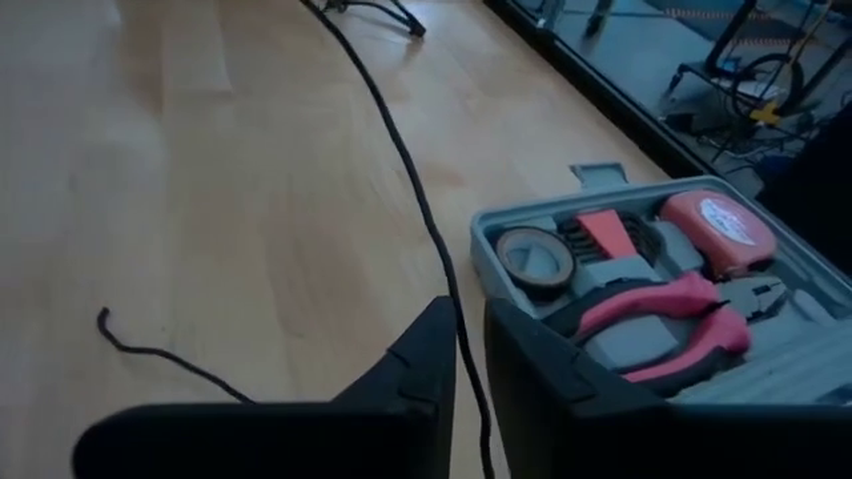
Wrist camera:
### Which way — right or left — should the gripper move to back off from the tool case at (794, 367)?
left

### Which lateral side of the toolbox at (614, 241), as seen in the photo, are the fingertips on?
left

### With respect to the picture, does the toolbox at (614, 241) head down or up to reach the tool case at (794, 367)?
down

